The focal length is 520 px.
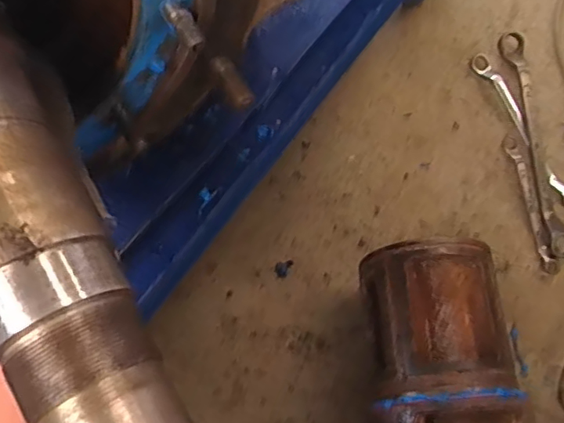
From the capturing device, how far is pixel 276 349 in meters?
0.658

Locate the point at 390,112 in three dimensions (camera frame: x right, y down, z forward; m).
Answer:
(0.153, -0.140, 0.720)

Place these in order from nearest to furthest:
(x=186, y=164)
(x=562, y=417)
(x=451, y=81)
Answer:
(x=186, y=164) → (x=562, y=417) → (x=451, y=81)

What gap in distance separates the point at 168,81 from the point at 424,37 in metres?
0.520

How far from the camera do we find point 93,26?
1.068 ft

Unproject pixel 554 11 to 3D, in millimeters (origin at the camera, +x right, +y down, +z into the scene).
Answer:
(406, -299, 740)

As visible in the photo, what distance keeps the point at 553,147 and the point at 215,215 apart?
500 millimetres

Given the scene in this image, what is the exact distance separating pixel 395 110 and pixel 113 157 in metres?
0.447

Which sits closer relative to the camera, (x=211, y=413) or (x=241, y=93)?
(x=241, y=93)

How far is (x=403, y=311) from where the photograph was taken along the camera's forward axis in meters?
0.516

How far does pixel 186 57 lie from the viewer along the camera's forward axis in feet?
1.087

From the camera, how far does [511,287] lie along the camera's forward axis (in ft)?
2.201

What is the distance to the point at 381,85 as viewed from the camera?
28.79 inches

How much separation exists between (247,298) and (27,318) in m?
0.491

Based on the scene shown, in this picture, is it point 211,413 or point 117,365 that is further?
point 211,413

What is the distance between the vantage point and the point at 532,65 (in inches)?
28.66

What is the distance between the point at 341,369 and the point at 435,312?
0.174 m

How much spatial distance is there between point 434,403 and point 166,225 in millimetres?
292

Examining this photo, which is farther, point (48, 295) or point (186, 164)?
point (186, 164)

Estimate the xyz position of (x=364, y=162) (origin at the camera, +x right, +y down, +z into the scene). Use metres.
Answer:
(0.114, -0.067, 0.704)

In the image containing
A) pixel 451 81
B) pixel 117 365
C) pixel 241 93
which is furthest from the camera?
pixel 451 81

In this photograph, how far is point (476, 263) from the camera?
20.99 inches

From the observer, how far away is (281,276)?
0.676 metres
